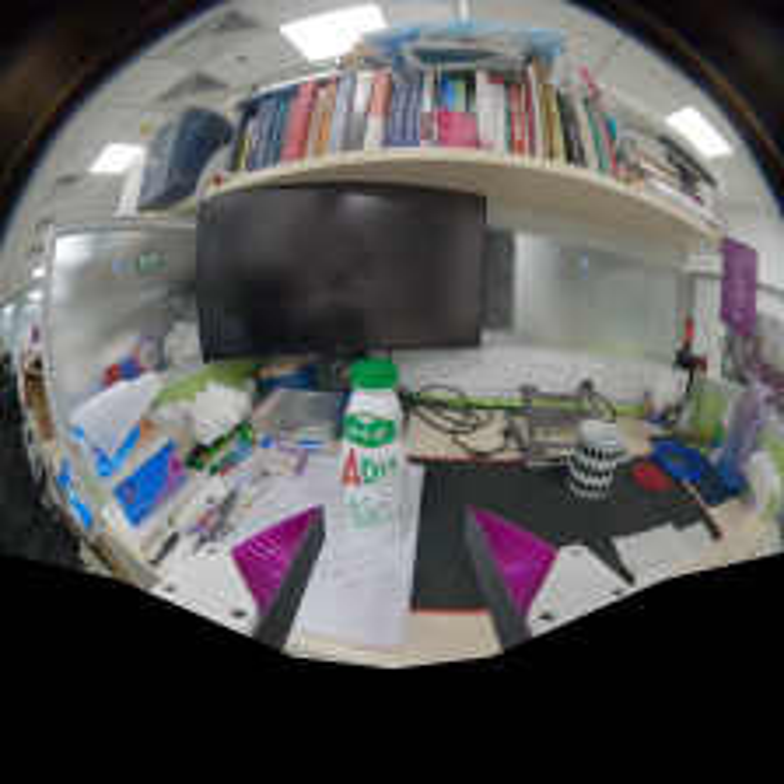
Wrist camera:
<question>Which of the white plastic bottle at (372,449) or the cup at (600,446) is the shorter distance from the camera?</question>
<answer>The white plastic bottle.</answer>
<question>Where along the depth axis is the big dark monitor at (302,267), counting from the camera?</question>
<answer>495 millimetres.</answer>
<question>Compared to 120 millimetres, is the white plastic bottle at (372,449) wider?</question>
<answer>No.</answer>
